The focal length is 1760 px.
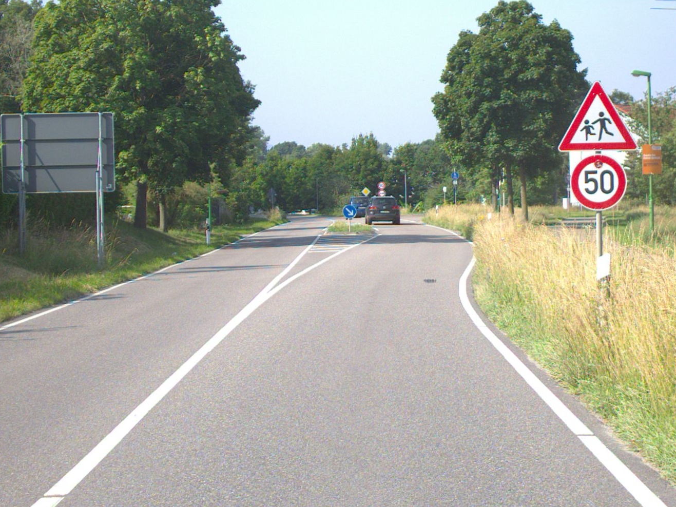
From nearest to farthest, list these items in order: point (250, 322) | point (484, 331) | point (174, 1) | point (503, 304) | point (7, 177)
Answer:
1. point (484, 331)
2. point (250, 322)
3. point (503, 304)
4. point (7, 177)
5. point (174, 1)

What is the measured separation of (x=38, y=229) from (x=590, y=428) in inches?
1133

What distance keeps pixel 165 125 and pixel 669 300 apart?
160 ft

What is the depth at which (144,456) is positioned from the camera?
34.2 feet

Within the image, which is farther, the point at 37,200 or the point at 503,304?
the point at 37,200

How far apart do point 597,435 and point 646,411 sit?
1.56 ft

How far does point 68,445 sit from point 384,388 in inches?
151

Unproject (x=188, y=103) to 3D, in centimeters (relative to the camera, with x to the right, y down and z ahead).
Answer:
(-523, -519, 6146)

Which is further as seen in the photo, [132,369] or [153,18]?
[153,18]

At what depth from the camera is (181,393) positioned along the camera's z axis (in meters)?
13.8

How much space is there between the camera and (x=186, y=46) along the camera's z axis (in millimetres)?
65442

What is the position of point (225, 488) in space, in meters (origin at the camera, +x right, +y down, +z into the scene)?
(-0.60, 1.24, 9.36)

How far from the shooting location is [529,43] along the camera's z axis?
3036 inches

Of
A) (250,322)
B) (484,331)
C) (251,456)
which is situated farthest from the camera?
(250,322)

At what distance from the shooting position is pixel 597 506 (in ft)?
28.9

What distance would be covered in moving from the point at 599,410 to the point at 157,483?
14.5 ft

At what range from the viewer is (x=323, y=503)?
8829mm

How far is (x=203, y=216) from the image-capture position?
7810 cm

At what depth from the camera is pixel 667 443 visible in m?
10.3

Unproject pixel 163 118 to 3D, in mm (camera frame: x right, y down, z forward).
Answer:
(-6000, -4608, 60669)

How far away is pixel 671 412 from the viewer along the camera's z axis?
1063 cm

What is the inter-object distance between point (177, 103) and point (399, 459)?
5317 centimetres

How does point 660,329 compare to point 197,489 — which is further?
point 660,329
